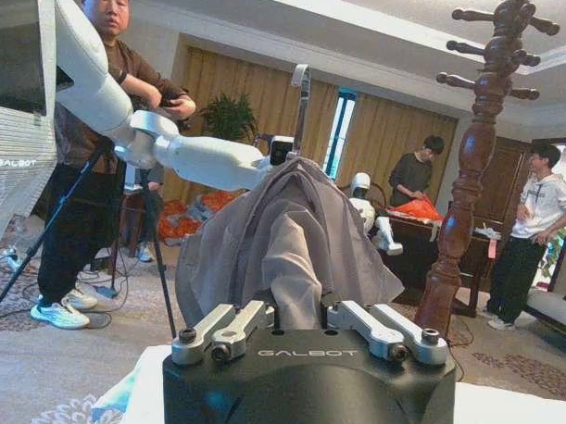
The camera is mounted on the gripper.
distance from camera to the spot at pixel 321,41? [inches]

161.6

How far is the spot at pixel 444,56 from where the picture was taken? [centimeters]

375.2

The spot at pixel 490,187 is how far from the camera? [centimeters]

471.8

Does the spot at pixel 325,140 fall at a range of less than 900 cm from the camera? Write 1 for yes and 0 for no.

1

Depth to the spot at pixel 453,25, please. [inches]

131.5

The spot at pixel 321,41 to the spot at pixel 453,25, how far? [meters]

1.380

